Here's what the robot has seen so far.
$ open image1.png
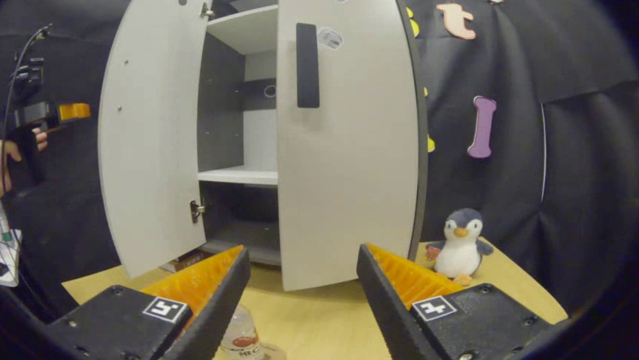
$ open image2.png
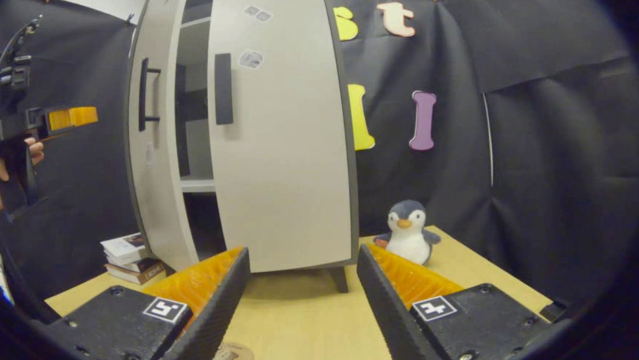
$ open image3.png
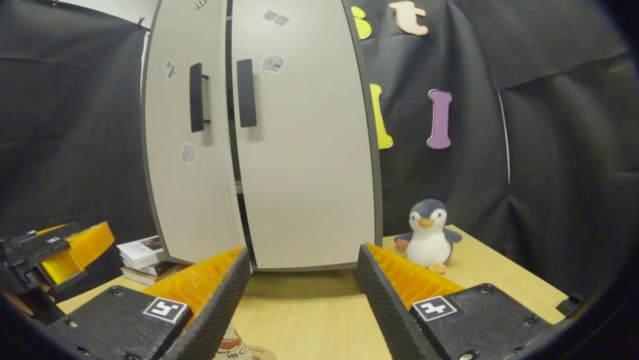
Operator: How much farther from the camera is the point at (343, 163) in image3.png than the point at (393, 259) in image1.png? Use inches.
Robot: 10
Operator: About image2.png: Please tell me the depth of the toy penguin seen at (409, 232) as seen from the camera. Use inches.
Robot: 21
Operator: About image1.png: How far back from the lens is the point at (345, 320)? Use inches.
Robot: 16
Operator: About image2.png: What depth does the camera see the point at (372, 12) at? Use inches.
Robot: 29
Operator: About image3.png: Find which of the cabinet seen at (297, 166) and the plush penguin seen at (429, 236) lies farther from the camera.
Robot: plush penguin
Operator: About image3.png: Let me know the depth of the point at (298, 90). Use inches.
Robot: 14
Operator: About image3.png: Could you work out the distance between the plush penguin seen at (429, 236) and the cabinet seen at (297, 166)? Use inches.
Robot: 16
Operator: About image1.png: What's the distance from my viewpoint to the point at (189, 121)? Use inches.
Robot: 15
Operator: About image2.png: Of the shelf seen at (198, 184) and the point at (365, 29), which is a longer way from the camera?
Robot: point at (365, 29)
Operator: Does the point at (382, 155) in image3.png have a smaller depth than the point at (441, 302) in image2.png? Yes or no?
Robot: no
